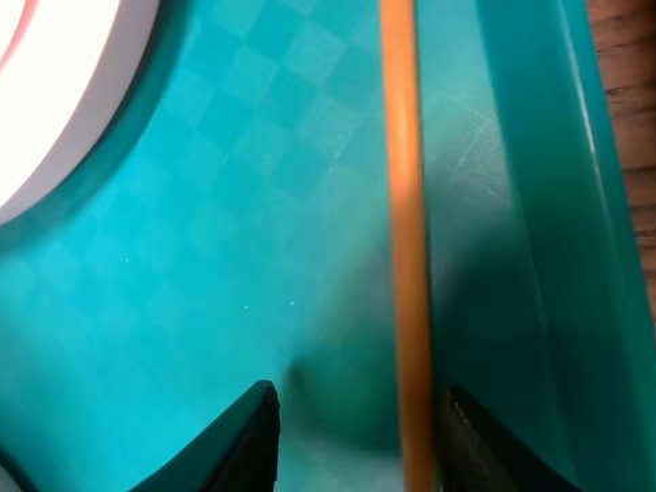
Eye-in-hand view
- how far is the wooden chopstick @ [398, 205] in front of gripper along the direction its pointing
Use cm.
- Looks like 2.3cm.
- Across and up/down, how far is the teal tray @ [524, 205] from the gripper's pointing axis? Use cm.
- To center the teal tray @ [524, 205] on the tool axis, the gripper moves 3.6cm right and 4.0cm up.
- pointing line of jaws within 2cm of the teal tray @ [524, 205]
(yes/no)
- no
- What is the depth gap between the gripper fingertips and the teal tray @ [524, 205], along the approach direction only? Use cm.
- 1.7cm from the fingertips.
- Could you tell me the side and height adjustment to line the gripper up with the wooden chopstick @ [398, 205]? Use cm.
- 1.0cm right and 3.7cm up to line up with the wooden chopstick @ [398, 205].
